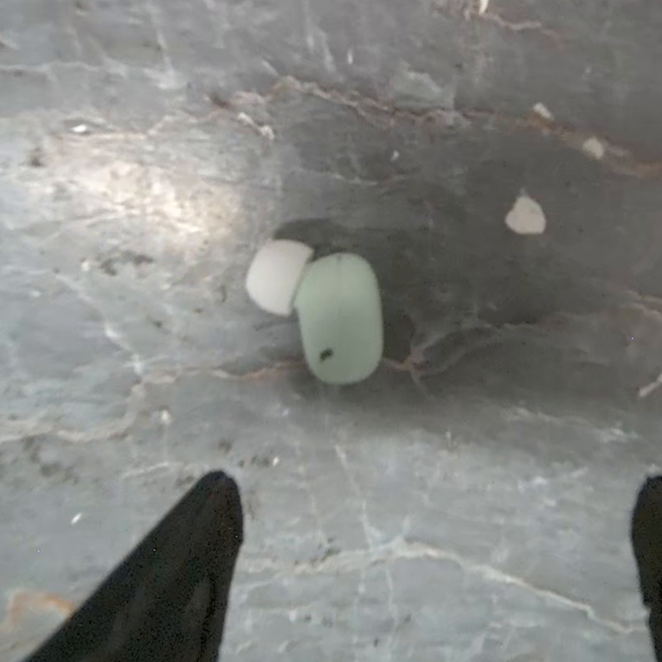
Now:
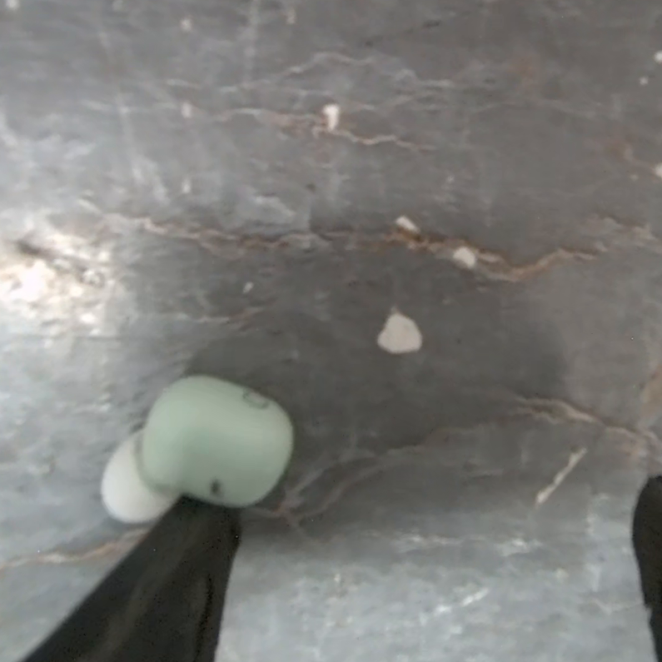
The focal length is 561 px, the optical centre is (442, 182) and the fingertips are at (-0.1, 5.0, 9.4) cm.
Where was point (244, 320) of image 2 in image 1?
[389, 186]
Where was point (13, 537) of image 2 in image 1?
[190, 350]
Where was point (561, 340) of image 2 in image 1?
out of view
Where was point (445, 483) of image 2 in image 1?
[554, 364]
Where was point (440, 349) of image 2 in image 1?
[561, 235]
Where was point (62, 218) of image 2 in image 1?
[246, 77]
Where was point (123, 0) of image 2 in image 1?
out of view
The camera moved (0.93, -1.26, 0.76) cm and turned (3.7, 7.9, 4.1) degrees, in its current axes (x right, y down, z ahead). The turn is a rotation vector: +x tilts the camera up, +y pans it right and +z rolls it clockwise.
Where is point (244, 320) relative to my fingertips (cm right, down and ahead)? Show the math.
In image 1: (389, 186)
Lens distortion: small, but non-square pixels can throw off triangulation
Depth by eye ≈ 9.1 cm
Right of the camera = (x - centre x) · depth / focal length = (244 - 442) · 9.1 / 561 = -3.2 cm
Down from the camera = (y - centre y) · depth / focal length = (320 - 182) · 9.1 / 561 = 2.2 cm
From the fingertips = (right, down, depth) - fingertips = (-3.2, 2.2, 9.1) - (-0.1, 5.0, 9.4) = (-3.1, -2.8, -0.3) cm
If I closed now, would that point be between the fingertips? no
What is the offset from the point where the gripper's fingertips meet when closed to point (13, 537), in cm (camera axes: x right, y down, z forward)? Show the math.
In image 1: (190, 350)
Lens distortion: small
Corrected for the turn = (190, 350) rotated by (-3.7, -7.9, -4.1) degrees = (98, 427)
Parallax in y = 427 - 537 = -110 px
Pixels from centre = 427 - 182 = 245 px
Depth = (focal length · move down - pixels from centre · move ahead) / parallax = (561 · (-1.26) - 245 · 0.76) / (-110) = (-706.86 - 186.2) / (-110) = -893.06 / (-110) = 8.1 cm
Right of the camera ≈ -6.2 cm
Down from the camera ≈ 4.8 cm
From the fingertips = (right, down, depth) - fingertips = (-6.2, 4.8, 8.1) - (-0.1, 5.0, 9.4) = (-6.1, -0.2, -1.3) cm
If I closed now, would that point be between the fingertips? no
